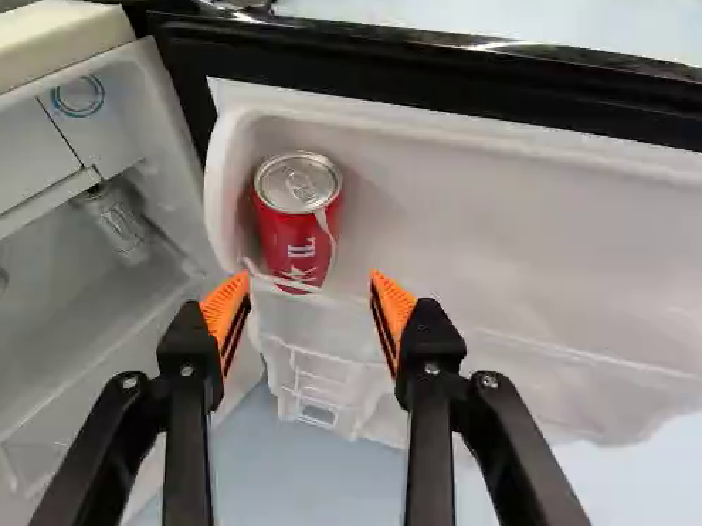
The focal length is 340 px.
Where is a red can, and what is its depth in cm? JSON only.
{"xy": [295, 183], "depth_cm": 20.8}
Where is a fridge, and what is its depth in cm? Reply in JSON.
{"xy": [553, 190], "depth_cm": 19.8}
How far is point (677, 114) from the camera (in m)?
0.15
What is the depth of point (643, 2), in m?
2.30
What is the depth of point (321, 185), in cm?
20.9
